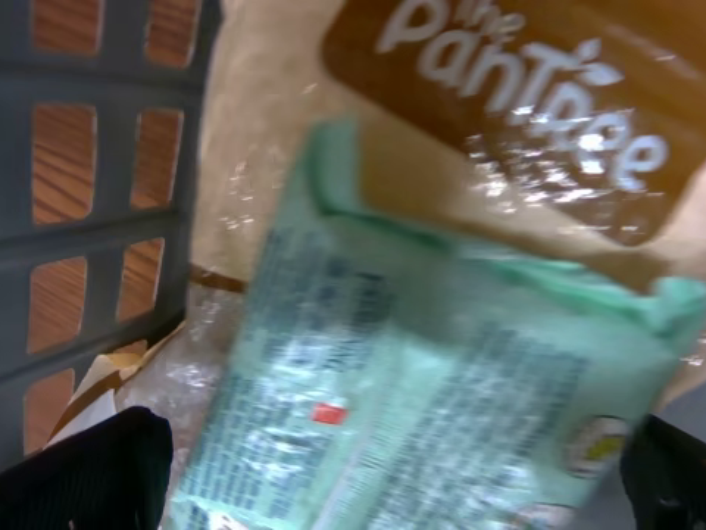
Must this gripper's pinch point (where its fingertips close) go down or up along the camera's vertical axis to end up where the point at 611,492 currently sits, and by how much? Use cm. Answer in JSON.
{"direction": "down", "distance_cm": 2.8}

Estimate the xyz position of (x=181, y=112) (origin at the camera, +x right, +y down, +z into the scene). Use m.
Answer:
(-0.042, -0.038, 0.122)

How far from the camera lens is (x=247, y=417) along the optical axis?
0.291 ft

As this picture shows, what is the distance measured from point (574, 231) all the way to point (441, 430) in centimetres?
4.1

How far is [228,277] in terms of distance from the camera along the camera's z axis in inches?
3.86

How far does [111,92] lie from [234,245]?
0.145 ft

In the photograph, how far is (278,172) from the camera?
0.290 ft

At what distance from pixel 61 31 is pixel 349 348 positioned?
7.8 cm

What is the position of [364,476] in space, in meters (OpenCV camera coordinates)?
(0.002, 0.039, 0.088)

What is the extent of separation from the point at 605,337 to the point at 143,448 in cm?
8.5

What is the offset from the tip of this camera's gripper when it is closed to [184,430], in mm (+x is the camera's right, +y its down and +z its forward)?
(-48, 7, 26)

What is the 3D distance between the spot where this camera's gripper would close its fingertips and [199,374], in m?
0.046

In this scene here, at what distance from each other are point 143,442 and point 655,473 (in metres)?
0.095

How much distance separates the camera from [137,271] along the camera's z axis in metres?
0.136

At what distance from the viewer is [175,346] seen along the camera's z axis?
117 millimetres

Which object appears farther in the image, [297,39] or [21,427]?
[21,427]

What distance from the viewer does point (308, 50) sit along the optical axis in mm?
86

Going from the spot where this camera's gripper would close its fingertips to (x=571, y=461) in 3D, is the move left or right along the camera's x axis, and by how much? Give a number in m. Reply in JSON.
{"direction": "right", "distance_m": 0.029}

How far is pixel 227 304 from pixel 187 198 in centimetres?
5.0

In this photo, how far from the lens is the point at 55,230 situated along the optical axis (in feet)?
0.361

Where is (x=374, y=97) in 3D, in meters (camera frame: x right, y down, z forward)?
(0.004, -0.029, 0.082)

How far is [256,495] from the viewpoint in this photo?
0.319 feet

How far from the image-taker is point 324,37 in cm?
8.5

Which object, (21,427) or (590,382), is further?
(21,427)

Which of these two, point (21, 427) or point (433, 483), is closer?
point (433, 483)
